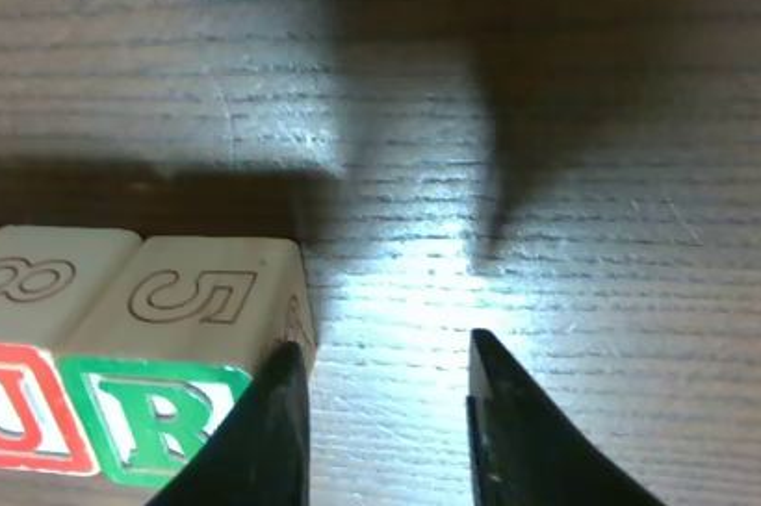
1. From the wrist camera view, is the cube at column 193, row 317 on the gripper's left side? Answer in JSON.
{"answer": true}
